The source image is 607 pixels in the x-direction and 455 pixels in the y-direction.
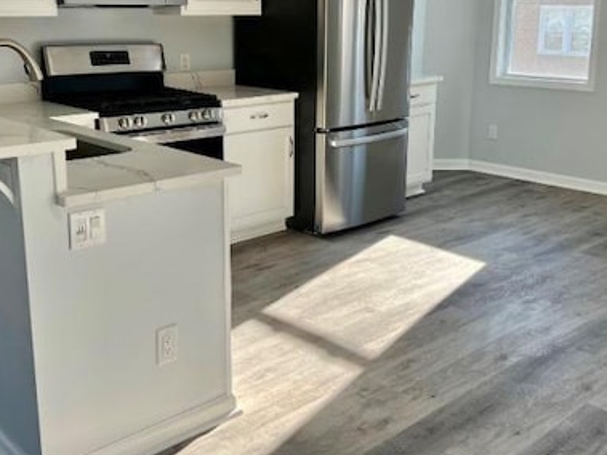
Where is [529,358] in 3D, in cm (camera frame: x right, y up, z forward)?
(93, -53, 312)

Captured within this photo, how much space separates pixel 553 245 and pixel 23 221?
3.40 metres

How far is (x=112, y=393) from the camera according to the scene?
7.63 feet

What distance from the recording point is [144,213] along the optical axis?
2.25 m

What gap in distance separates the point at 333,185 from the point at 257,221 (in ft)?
1.74

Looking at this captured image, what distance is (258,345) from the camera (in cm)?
320

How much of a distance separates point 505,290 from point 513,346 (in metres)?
0.65

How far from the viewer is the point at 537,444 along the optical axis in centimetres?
252

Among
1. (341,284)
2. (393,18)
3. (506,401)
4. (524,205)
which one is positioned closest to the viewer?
(506,401)

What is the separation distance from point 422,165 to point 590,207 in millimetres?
1234

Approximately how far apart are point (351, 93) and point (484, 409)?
7.65 feet

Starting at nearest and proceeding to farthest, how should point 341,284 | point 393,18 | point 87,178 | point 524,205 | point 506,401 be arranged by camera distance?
point 87,178 → point 506,401 → point 341,284 → point 393,18 → point 524,205

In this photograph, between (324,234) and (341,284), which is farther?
(324,234)

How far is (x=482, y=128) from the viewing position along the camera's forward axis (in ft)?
20.9

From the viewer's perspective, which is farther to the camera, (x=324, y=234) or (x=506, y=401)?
(x=324, y=234)

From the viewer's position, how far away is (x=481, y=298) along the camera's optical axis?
3716 mm

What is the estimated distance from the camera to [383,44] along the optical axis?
4.55m

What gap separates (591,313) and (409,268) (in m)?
0.98

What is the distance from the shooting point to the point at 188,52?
464 cm

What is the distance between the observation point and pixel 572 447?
2.51 metres

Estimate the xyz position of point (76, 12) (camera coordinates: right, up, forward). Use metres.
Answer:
(-1.28, 1.21, 4.08)

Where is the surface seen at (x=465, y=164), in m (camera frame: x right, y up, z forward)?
(1.43, 0.56, 6.52)
